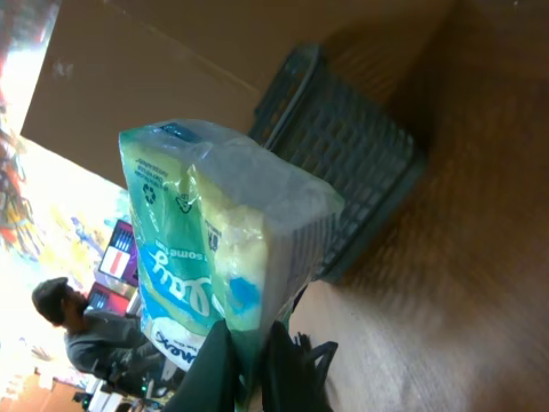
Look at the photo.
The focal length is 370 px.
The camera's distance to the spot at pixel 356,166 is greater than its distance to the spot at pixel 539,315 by 10 inches.
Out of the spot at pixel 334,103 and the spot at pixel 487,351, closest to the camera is the spot at pixel 487,351.
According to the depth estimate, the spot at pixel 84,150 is 38 inches from the camera.
